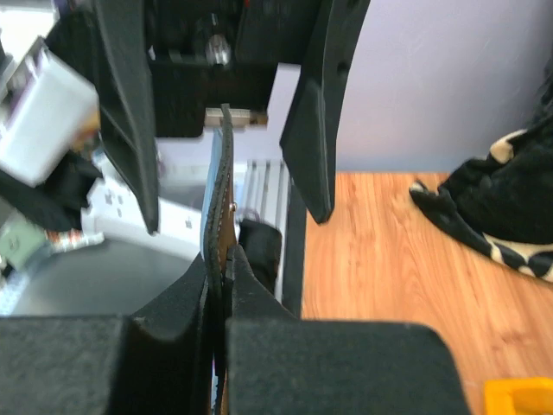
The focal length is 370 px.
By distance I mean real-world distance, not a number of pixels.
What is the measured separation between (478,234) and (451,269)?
7.1 centimetres

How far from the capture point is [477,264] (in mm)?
604

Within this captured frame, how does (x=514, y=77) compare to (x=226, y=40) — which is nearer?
(x=226, y=40)

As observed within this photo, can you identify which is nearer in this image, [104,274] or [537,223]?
[537,223]

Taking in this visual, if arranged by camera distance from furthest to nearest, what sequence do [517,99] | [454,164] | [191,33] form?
[454,164] → [517,99] → [191,33]

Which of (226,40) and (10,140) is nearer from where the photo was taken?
(226,40)

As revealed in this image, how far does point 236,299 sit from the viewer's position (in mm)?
89

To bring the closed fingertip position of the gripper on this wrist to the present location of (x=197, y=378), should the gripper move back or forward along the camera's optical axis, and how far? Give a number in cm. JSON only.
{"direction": "back", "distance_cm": 8.8}

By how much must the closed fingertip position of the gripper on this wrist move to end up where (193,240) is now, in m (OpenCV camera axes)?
(-0.083, 0.023, 0.308)

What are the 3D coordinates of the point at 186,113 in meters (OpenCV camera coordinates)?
(-0.053, -0.055, 0.214)

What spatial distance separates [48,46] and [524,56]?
0.652 m

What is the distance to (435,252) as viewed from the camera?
24.61 inches

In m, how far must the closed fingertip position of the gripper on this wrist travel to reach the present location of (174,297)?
0.059

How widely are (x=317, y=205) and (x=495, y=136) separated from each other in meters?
0.643

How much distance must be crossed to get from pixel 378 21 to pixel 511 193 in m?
0.317

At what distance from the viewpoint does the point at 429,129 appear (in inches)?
27.77

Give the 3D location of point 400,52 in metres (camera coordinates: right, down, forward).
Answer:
(0.195, -0.246, 0.607)

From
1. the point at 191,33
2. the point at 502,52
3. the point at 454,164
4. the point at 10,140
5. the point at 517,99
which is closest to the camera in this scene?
the point at 191,33

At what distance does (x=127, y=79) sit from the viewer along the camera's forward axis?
0.156 m

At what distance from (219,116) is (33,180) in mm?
269

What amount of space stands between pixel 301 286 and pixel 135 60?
19.55 inches

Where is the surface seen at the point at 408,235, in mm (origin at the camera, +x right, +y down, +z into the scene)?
(220, 47, 651)

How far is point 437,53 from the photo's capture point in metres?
0.603

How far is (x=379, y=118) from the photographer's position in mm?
698

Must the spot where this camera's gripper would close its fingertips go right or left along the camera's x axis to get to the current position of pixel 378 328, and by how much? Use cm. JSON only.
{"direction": "right", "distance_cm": 3.0}

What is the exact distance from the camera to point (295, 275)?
619 millimetres

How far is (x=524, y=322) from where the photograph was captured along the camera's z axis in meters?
0.541
